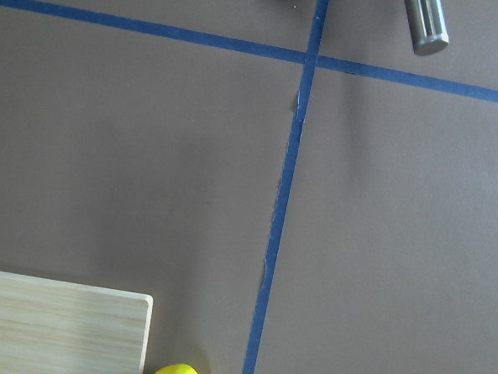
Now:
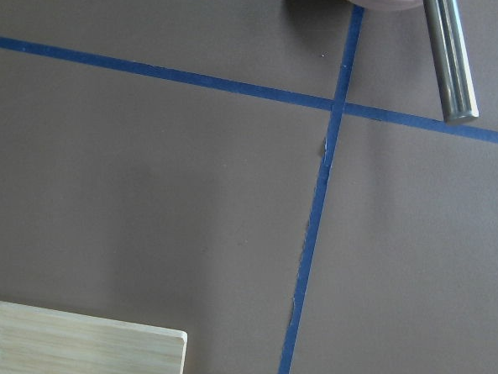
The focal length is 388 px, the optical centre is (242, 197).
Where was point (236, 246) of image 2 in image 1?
[205, 205]
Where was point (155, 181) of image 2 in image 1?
[120, 136]
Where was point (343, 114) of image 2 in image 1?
[316, 67]
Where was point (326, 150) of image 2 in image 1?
[298, 104]
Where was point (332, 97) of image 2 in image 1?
[305, 49]
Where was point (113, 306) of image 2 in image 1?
[75, 269]
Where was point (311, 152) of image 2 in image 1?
[283, 107]
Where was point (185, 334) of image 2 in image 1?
[150, 297]
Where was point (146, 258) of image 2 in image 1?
[110, 218]
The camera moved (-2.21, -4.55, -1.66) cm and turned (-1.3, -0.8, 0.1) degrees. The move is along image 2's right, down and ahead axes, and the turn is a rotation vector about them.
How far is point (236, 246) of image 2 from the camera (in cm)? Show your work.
In image 1: (205, 205)
Lens distortion: small
Without the rotation = (205, 205) rotated by (1.3, 0.8, -0.1) degrees = (210, 196)
Parallax in y = 196 - 246 = -50 px
Pixels from centre = 196 - 197 = -1 px
Depth = (focal length · move down - pixels from centre · move ahead) / parallax = (388 · (-4.55) - (-1) · (-1.66)) / (-50) = (-1765.4 - 1.66) / (-50) = -1767.06 / (-50) = 35.3 cm
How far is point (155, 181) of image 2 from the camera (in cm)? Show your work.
In image 1: (120, 136)
Lens distortion: small
Without the rotation = (120, 136) rotated by (1.3, 0.8, -0.1) degrees = (125, 127)
Parallax in y = 127 - 181 = -54 px
Pixels from centre = 127 - 197 = -70 px
Depth = (focal length · move down - pixels from centre · move ahead) / parallax = (388 · (-4.55) - (-70) · (-1.66)) / (-54) = (-1765.4 - 116.2) / (-54) = -1881.6 / (-54) = 34.8 cm
